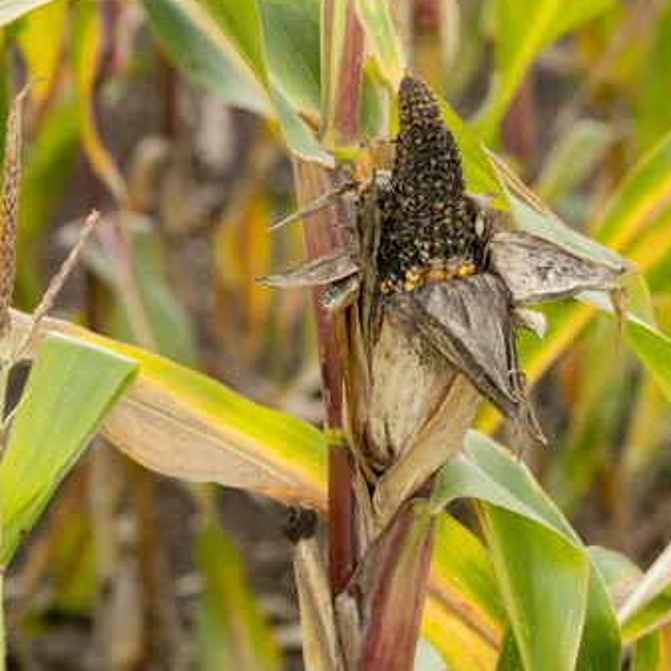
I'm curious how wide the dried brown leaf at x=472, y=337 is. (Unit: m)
0.03
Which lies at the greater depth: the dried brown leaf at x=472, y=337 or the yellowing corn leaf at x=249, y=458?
yellowing corn leaf
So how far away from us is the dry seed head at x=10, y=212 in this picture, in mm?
880
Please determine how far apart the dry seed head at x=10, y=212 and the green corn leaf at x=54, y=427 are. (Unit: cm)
13
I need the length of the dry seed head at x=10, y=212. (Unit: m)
0.09
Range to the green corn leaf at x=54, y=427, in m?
0.98
